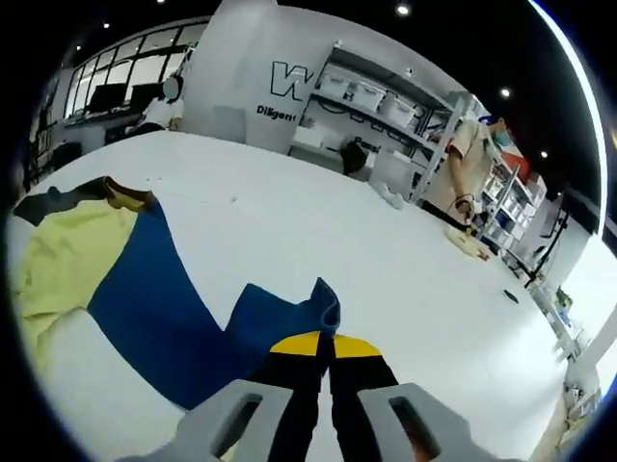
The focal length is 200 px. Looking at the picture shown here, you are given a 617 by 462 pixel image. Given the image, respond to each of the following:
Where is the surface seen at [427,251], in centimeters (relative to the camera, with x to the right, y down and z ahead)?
(30.6, 3.0, 53.0)

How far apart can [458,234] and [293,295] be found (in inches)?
35.85

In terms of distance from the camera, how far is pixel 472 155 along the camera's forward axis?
86.3cm

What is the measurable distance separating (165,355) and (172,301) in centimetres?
6.1

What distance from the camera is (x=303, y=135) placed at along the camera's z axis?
171.9 cm

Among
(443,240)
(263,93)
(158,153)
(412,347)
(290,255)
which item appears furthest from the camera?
(263,93)

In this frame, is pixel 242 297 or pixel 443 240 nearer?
pixel 242 297

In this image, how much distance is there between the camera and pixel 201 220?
0.933 ft

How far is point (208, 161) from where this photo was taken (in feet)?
1.675

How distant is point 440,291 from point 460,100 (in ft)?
7.801

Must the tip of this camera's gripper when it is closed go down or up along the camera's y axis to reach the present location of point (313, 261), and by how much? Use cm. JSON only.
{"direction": "up", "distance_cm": 2.5}

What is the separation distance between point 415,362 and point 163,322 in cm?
28.6

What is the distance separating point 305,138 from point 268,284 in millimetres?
1816

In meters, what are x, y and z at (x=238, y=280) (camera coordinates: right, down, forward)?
(-0.098, 0.047, 0.225)

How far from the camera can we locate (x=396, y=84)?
169.3cm

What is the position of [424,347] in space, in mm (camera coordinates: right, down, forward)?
(146, 150, 232)

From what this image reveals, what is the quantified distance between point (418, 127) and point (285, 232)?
273.6 centimetres

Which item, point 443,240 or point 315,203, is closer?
point 315,203

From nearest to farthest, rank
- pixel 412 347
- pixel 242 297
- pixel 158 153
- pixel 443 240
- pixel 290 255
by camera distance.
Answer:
pixel 242 297 < pixel 412 347 < pixel 290 255 < pixel 158 153 < pixel 443 240

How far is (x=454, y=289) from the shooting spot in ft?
1.346

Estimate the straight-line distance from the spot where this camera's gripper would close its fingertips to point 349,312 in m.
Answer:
0.128

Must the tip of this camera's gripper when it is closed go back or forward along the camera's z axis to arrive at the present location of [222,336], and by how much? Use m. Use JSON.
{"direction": "forward", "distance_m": 0.030}

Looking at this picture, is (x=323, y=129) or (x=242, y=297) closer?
(x=242, y=297)

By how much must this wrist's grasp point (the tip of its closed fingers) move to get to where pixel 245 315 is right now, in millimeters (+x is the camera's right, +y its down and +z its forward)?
(-88, 19, 59)

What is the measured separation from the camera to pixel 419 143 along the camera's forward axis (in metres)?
2.119

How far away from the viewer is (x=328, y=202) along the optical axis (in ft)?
1.787

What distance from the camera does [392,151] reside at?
6.103ft
